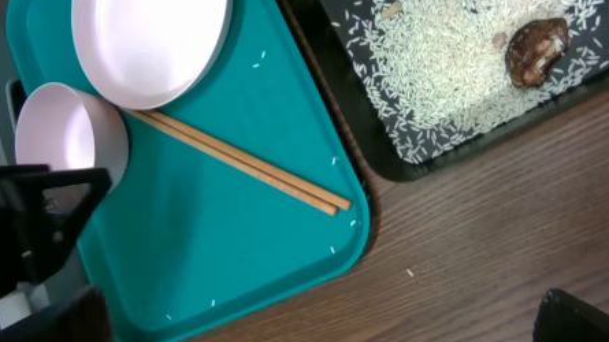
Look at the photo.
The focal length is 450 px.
### Side of the white bowl located at (70, 137) with respect to the end effector: left or right?
Left, as far as I can tell.

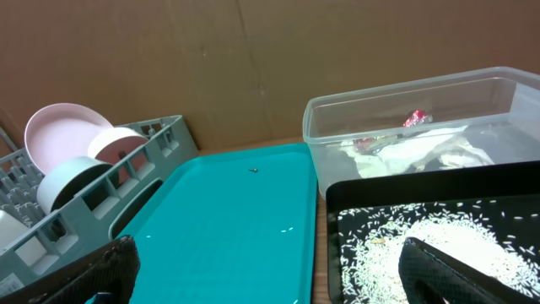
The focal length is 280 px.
### Side of the black tray located at (504, 182) with respect to the end effector: left or right?
Right, as far as I can tell.

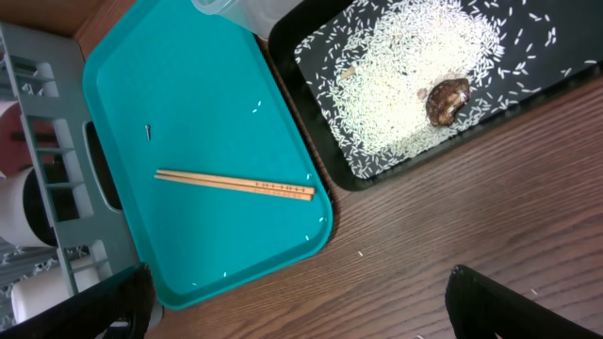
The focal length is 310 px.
### Side of the black tray located at (585, 38) with respect to the end effector: left or right?
Right, as far as I can tell.

